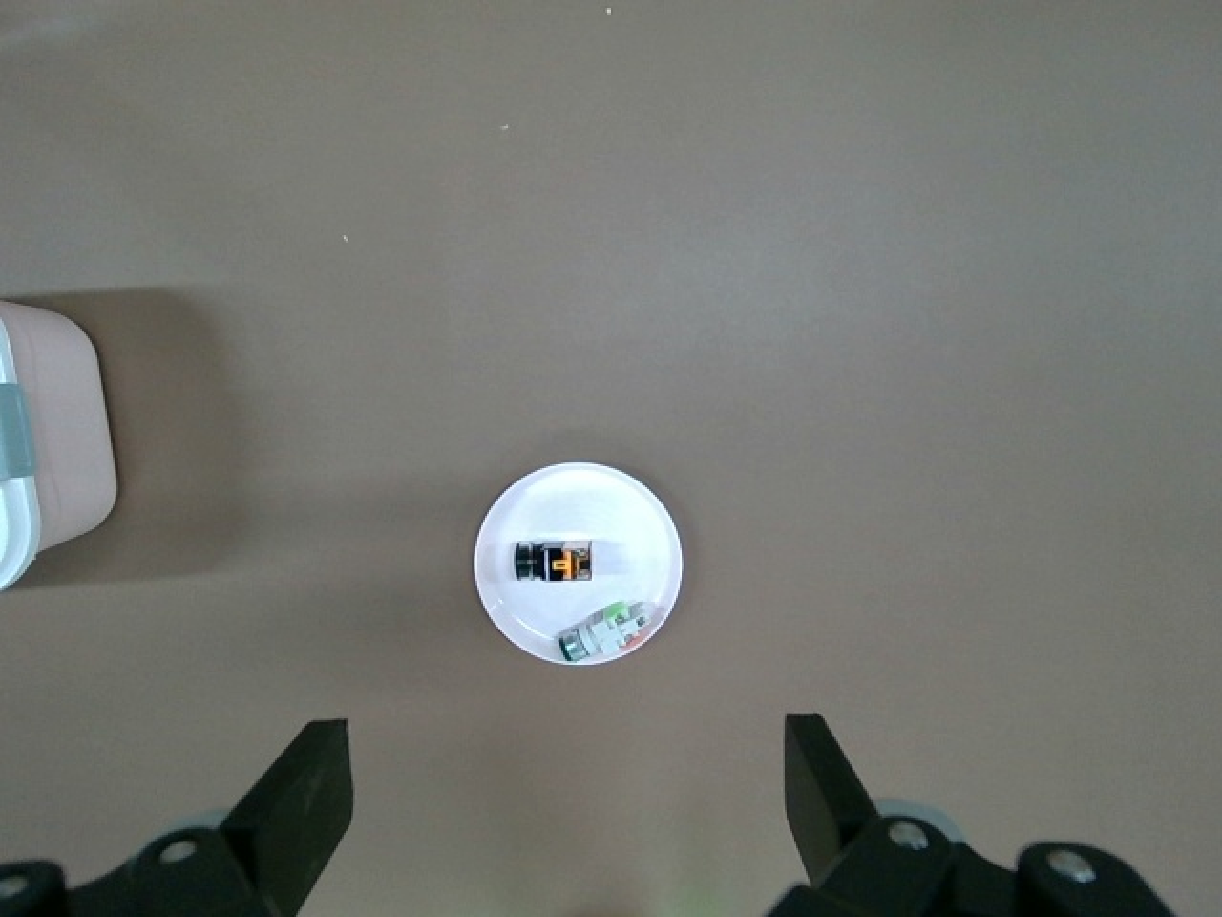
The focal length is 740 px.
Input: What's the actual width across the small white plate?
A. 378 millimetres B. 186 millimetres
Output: B.
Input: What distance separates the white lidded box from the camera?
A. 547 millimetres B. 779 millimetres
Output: A.
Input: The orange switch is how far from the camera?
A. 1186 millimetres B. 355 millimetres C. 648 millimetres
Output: C.
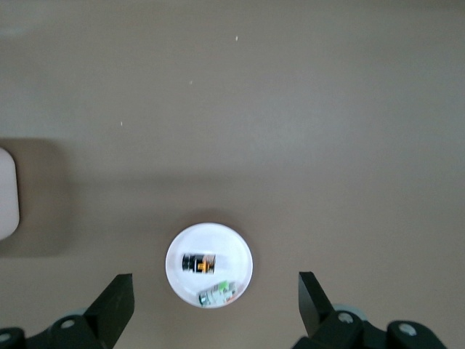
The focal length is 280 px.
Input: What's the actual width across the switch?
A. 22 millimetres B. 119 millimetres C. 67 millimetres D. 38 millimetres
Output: D.
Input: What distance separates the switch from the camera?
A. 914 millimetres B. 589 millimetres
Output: B.
